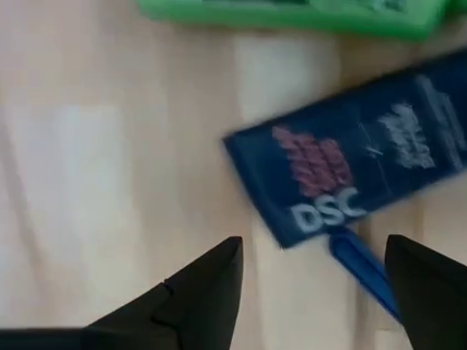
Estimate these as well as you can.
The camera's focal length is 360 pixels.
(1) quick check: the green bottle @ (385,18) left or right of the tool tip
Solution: right
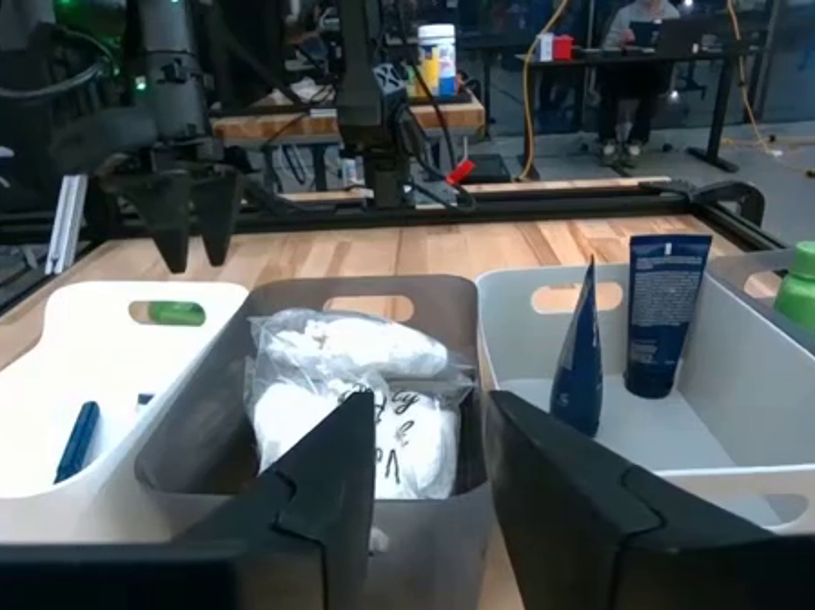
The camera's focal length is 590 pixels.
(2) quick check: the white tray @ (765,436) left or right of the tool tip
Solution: right
